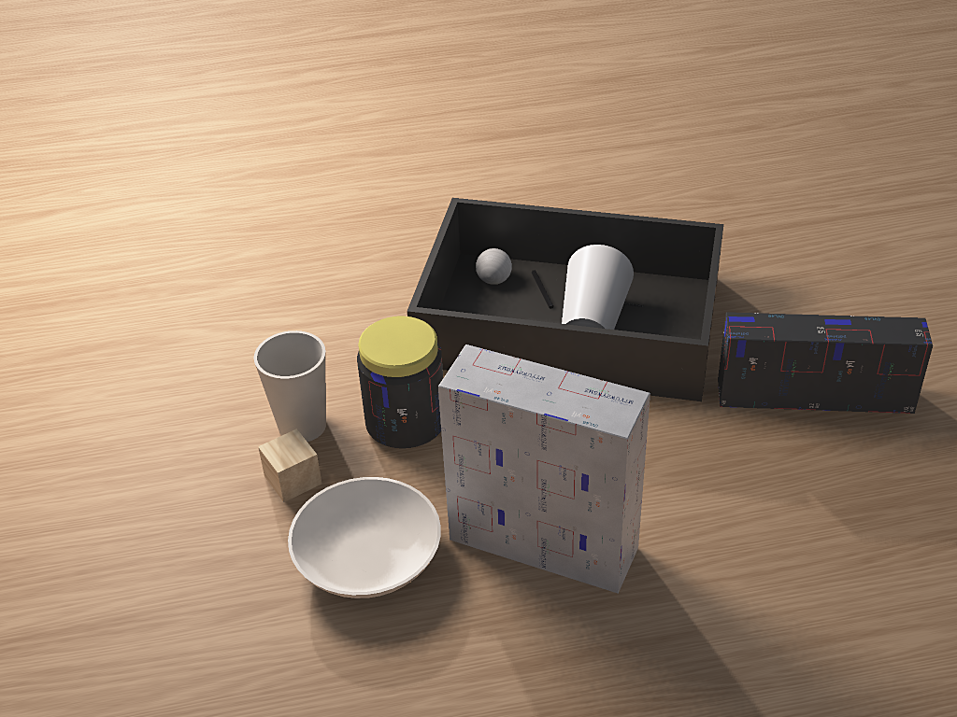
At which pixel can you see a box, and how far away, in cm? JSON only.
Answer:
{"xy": [823, 362], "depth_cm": 123.3}

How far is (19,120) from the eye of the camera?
68.32 inches

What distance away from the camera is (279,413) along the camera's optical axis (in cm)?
123.9

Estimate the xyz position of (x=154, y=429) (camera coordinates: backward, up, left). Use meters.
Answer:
(-1.288, -0.071, 0.323)

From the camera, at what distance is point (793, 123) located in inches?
65.56

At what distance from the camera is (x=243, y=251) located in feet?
4.928

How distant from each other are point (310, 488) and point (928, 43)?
113.4 cm

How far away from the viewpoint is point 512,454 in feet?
3.465

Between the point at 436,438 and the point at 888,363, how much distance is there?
0.439 meters

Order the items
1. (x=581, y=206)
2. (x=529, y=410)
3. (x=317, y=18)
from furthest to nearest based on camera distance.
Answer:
1. (x=317, y=18)
2. (x=581, y=206)
3. (x=529, y=410)

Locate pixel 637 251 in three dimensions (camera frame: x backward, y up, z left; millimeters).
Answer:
(-1424, 118, -176)

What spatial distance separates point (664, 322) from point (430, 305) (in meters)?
0.250

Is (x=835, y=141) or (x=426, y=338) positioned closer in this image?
(x=426, y=338)

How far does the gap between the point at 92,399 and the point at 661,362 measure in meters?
0.580

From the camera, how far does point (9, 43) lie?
6.228 ft

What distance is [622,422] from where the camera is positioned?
1002 millimetres

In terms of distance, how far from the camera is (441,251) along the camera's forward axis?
4.537 feet

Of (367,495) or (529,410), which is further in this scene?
(367,495)
